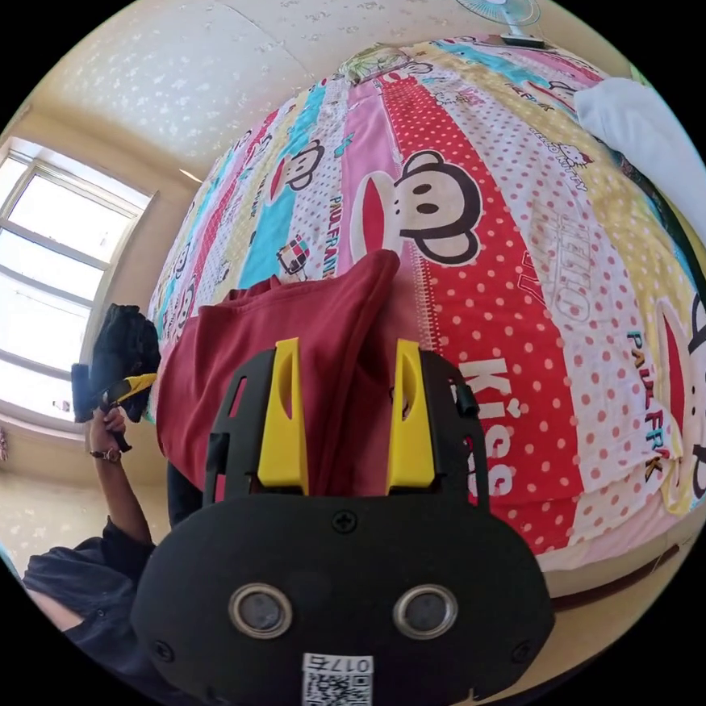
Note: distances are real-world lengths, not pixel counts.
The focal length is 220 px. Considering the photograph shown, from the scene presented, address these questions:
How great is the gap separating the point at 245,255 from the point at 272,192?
19.6cm

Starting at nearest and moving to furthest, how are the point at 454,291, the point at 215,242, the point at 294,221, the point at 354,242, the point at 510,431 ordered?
the point at 510,431
the point at 454,291
the point at 354,242
the point at 294,221
the point at 215,242

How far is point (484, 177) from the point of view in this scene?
0.681 ft

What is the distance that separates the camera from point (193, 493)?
417 millimetres

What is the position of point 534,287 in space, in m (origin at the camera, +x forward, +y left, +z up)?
(0.170, -0.174, 0.061)

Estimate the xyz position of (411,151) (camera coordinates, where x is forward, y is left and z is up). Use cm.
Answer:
(27.0, -9.8, 32.4)

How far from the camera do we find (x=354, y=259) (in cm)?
28.0

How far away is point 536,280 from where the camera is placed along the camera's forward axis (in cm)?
16.9

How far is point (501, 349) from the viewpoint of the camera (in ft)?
0.56

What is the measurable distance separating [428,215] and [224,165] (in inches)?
58.76

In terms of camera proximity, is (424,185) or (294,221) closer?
(424,185)

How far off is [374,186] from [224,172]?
3.961ft

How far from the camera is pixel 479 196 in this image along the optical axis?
0.684 feet

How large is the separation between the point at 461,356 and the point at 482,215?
6.62 inches

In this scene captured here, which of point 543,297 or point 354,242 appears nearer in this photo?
point 543,297

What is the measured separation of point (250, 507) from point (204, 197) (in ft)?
4.96

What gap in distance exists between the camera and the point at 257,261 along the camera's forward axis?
41.0 cm

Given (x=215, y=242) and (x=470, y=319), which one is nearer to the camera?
(x=470, y=319)

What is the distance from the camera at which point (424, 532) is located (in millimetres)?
43

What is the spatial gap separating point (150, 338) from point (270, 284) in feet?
2.56

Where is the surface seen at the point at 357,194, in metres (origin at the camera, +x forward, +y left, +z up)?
(0.314, -0.009, 0.259)

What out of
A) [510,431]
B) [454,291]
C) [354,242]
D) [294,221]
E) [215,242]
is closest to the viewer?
[510,431]

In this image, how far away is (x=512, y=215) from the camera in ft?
0.62
